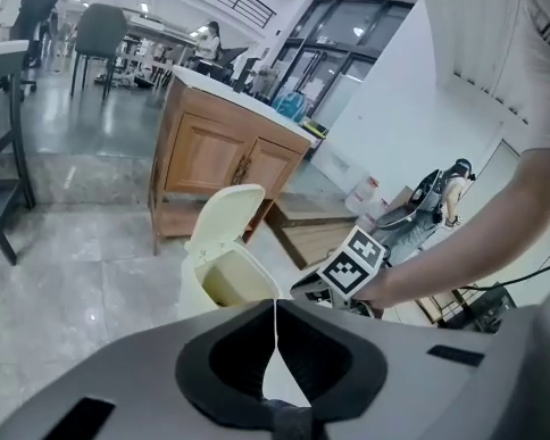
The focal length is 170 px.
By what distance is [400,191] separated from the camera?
2.236m

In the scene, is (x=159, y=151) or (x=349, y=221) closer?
(x=159, y=151)

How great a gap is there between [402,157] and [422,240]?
138.7cm

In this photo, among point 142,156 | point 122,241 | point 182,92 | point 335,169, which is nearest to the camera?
point 182,92

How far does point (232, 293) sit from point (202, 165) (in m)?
0.503

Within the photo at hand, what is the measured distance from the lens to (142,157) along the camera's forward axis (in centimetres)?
74.5

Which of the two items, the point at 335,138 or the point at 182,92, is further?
the point at 335,138

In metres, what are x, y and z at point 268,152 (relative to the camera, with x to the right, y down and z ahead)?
(-0.026, -0.276, 0.678)

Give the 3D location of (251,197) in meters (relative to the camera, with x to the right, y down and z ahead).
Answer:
(-0.060, -0.058, 0.434)

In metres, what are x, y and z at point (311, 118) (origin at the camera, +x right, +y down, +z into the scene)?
(0.858, -2.345, 3.594)

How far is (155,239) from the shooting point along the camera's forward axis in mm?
698

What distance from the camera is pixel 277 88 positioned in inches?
163.74

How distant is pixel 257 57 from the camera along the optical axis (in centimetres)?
59.8

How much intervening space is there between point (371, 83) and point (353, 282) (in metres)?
3.645

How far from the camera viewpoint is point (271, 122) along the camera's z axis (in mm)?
575

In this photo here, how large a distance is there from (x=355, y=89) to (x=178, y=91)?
391.0 centimetres

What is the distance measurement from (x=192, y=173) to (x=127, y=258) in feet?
1.748

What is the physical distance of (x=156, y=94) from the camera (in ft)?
5.649

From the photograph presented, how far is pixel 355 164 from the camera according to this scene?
263.4cm

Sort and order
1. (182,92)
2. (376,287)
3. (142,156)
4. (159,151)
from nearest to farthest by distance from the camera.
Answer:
(376,287)
(182,92)
(159,151)
(142,156)

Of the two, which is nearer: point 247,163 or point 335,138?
point 247,163

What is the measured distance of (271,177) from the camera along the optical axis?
0.804 meters

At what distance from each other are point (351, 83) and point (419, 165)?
91.21 inches
